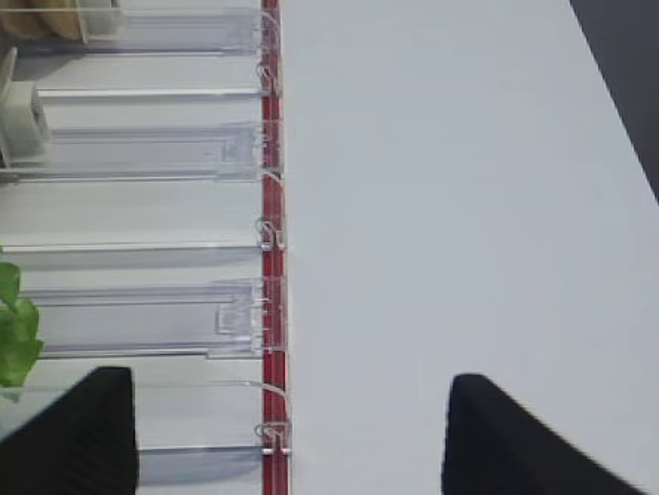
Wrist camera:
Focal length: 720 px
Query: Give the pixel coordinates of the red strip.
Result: (272, 296)
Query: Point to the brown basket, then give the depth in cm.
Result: I can't find the brown basket in this picture.
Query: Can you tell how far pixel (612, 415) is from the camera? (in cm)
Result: Looks like 31.7 centimeters.
